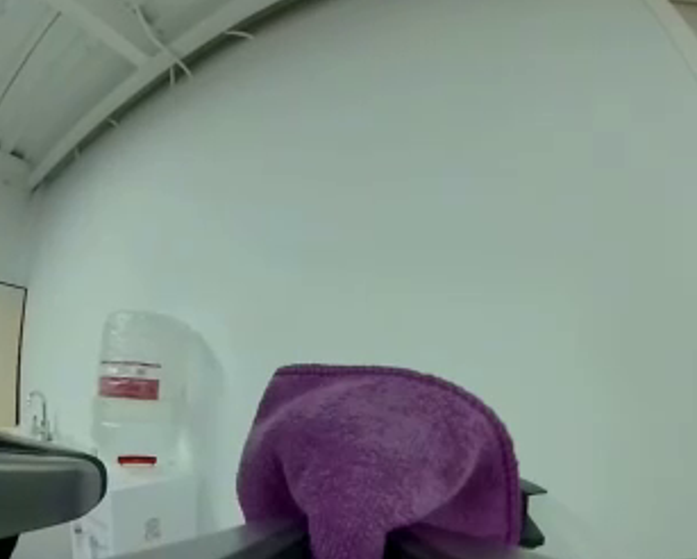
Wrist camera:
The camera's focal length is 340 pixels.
(1) What depth does the camera see point column 423, row 192 at?
Solution: roughly 90.0cm
(2) I'm trying to figure out if point column 459, row 476 or point column 157, row 119 is closer to the camera. Which?
Solution: point column 459, row 476
(3) what depth is point column 150, row 282 at
Solution: roughly 130.4cm
(4) What's the camera depth reading for point column 618, row 192?
Solution: roughly 69.7cm
(5) Distance of point column 605, row 516 from the lens?
Solution: roughly 49.2cm
(6) Calculate the distance from point column 150, row 282 to point column 618, row 192.
Solution: roughly 157.3cm
(7) Q: distance between point column 423, row 192 and point column 475, row 119?
Solution: roughly 26.4cm
